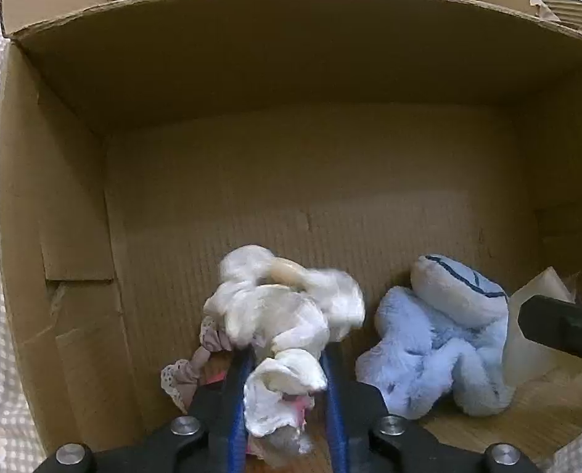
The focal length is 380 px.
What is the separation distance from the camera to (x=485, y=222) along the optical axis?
221mm

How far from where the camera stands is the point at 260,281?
0.116 m

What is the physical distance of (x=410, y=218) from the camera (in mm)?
212

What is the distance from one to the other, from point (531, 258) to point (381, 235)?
0.117m

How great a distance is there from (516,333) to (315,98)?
0.513ft

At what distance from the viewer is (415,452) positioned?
0.216ft

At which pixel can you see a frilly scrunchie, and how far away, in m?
(192,370), 0.179 m

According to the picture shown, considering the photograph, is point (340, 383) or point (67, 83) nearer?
point (340, 383)

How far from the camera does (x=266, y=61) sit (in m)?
0.151

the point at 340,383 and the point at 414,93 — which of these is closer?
the point at 340,383

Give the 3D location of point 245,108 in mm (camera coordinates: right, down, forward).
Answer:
(-25, -69, 197)

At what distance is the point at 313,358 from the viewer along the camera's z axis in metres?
0.099

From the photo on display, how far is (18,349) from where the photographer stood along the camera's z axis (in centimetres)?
8.2

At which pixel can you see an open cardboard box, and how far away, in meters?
[57,214], 0.123 meters

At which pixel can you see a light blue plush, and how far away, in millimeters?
(438, 352), 163 millimeters

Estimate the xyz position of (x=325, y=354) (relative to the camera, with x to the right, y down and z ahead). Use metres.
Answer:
(0.010, 0.035, 0.107)

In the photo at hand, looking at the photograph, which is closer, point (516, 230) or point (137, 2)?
point (137, 2)

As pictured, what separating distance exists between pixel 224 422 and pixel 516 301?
0.425 feet

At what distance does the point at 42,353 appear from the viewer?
93mm

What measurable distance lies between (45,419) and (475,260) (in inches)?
9.09
